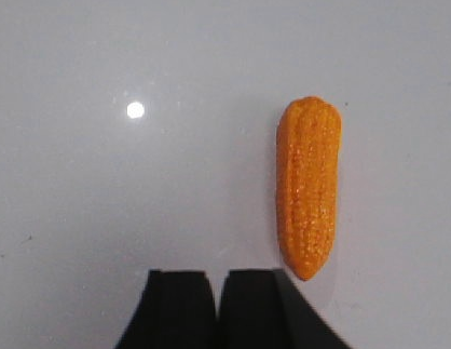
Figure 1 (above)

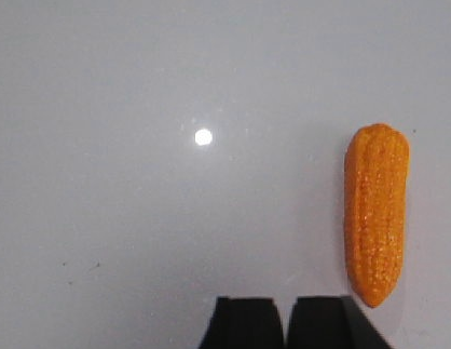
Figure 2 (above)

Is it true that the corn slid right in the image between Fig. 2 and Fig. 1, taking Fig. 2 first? No.
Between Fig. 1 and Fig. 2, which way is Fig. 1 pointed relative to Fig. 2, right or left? Right.
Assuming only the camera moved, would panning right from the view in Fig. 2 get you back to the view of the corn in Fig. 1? Yes.
